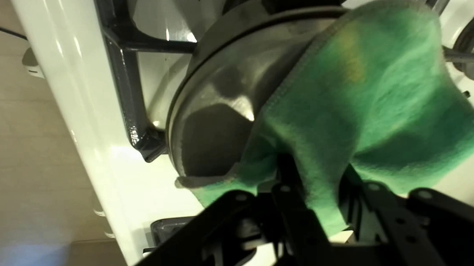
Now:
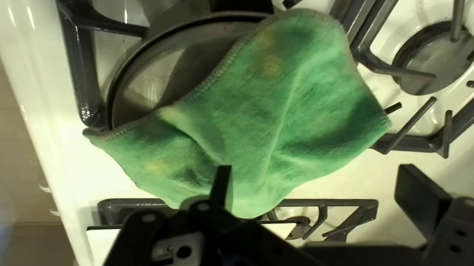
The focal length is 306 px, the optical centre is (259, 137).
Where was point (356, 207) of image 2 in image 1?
hidden
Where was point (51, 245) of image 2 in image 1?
[103, 261]
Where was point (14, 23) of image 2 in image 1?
[62, 54]
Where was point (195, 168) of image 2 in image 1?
hidden
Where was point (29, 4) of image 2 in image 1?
[75, 32]
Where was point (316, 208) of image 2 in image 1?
hidden
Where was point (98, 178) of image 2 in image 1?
[149, 199]
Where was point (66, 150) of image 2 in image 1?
[117, 175]
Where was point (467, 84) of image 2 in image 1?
out of view
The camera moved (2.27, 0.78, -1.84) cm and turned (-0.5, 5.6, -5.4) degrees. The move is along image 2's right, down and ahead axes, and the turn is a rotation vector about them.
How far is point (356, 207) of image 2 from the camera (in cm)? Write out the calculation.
Same point in image 1: hidden, so can't triangulate
Depth by eye: about 56.1 cm
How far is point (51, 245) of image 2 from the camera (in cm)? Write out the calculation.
Same point in image 1: (103, 261)
Lens distortion: small
With the camera's turn undone = (103, 261) rotated by (0.5, -5.6, 5.4) degrees = (52, 248)
Disparity in y = 248 - 245 = 3 px, too small to triangulate
Depth by eye: about 196.8 cm
